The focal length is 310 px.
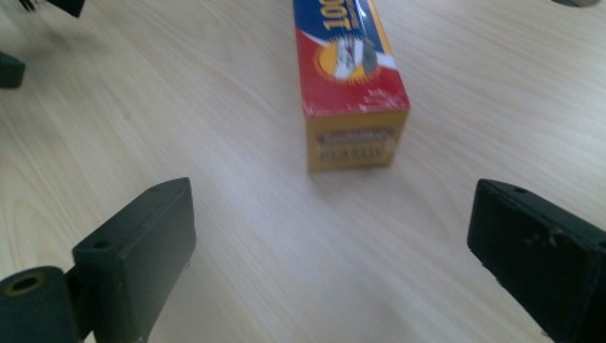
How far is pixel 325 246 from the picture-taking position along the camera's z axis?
16.4 cm

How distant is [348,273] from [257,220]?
56mm

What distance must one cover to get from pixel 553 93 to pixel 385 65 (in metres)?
0.142

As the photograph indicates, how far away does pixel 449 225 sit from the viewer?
0.550 feet

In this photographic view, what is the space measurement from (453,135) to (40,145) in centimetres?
27.4

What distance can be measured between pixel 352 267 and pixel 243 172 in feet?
0.278

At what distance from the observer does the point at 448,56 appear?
0.774 ft

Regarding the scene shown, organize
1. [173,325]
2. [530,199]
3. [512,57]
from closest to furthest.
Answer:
[530,199] < [173,325] < [512,57]

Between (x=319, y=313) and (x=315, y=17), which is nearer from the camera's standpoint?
(x=319, y=313)

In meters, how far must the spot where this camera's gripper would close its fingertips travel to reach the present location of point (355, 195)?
0.070

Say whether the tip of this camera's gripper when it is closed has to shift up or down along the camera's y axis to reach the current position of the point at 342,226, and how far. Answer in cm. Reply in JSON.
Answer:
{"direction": "down", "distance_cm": 2.1}

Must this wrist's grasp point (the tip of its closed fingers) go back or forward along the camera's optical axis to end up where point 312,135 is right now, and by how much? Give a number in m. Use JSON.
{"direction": "forward", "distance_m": 0.046}

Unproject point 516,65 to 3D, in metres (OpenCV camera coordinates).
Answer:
(0.160, -0.080, 0.229)

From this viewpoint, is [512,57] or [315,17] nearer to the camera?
[315,17]

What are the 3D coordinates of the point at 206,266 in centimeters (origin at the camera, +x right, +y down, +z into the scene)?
(-5.0, 4.9, 16.1)

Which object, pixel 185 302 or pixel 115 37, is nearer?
pixel 185 302

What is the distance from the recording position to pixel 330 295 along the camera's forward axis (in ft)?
0.497

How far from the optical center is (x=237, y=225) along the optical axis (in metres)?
0.172

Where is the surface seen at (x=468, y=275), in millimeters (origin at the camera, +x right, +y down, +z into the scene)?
(83, 51, 154)

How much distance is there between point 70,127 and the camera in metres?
0.214

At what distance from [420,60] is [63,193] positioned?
0.259 metres

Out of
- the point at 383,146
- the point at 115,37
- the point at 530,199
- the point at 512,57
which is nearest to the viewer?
the point at 530,199

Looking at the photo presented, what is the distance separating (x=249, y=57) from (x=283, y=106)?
6.0 cm

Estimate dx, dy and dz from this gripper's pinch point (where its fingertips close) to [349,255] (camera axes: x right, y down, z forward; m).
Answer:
(0.016, 0.035, 0.049)

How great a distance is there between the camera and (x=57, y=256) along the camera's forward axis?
167 millimetres

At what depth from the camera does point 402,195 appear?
178mm

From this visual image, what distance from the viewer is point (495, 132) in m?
0.198
